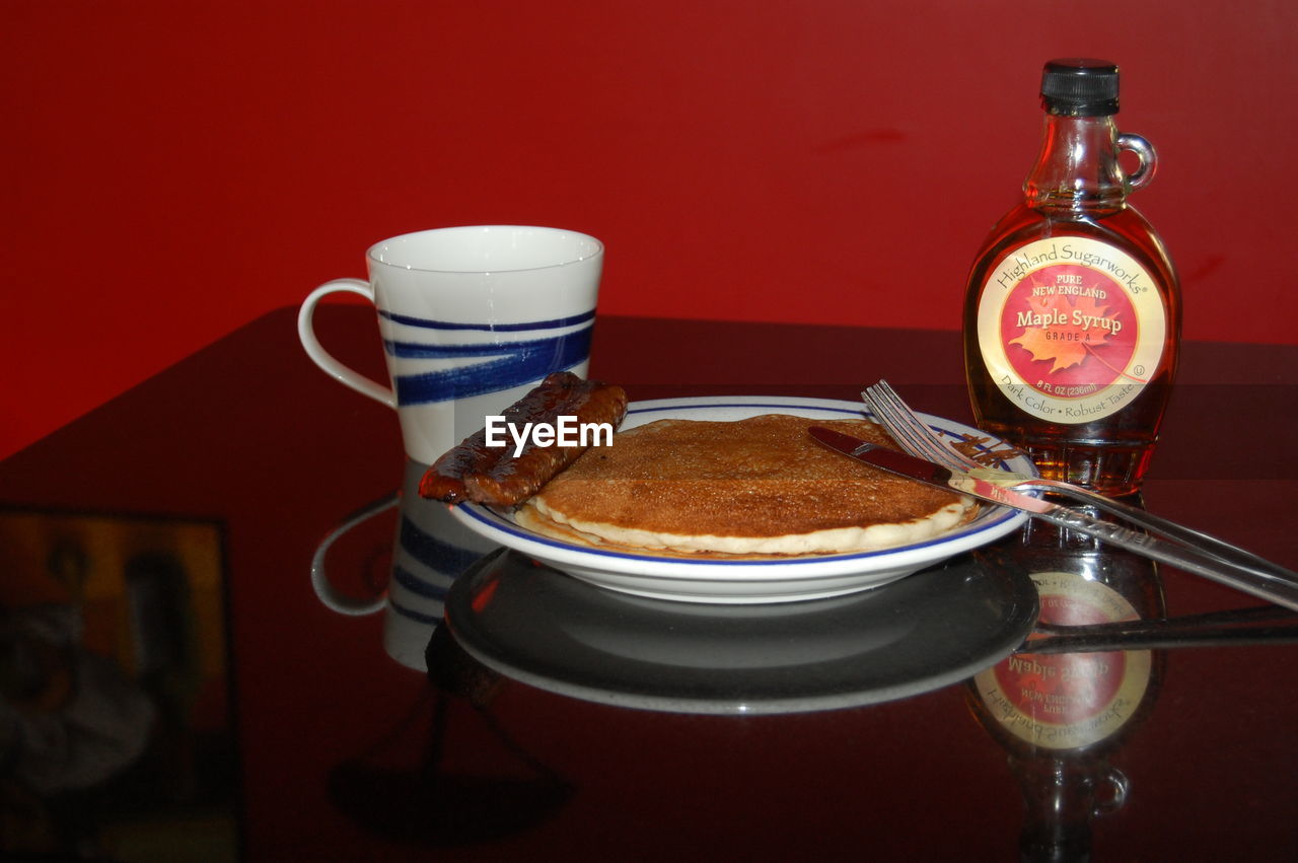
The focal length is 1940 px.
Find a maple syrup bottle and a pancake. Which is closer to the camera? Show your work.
Maple syrup bottle: pixel (1078, 297), depth ~ 74.4 cm
Pancake: pixel (736, 492), depth ~ 67.1 cm
Depths: 67.1 < 74.4
Closer to the camera: pancake
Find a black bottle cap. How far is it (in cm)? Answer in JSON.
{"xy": [1080, 87], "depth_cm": 72.5}
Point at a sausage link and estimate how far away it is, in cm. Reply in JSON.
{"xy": [488, 457], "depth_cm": 68.2}
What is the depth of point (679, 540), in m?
0.632
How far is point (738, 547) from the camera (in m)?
0.627
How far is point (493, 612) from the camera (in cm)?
64.6
